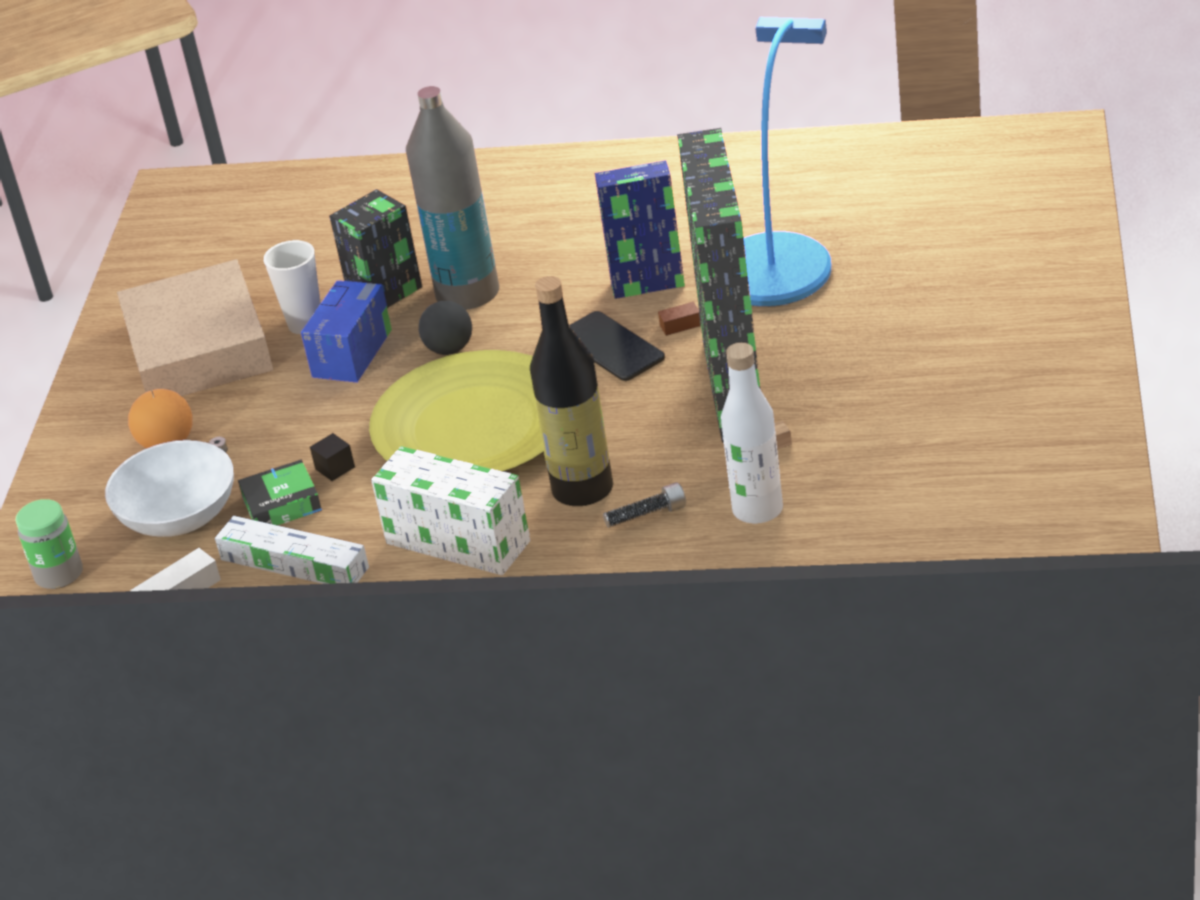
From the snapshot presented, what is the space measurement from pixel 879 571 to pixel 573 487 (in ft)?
2.043

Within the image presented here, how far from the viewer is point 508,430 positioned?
320.0cm

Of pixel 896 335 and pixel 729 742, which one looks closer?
pixel 729 742

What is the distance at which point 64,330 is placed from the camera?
4.692 m

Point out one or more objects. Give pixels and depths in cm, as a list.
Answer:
- bottle [568,405]: 297.8 cm
- cube [332,457]: 315.4 cm

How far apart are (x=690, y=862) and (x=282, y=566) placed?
61.5cm

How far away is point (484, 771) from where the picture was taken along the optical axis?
273.5cm

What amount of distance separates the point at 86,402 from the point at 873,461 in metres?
1.047

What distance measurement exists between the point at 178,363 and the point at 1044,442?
111.2cm

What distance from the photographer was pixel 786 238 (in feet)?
11.243

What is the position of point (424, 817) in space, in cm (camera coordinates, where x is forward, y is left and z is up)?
(278.9, 19.1, -40.0)

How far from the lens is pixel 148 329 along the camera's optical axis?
338.1 centimetres

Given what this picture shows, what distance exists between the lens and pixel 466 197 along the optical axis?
3.323m

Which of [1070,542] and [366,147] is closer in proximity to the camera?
[1070,542]

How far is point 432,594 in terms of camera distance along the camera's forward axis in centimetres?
257.9

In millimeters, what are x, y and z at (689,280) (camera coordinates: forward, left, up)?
(3411, -119, 225)

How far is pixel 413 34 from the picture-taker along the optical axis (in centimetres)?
539.1

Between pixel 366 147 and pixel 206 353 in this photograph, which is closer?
pixel 206 353
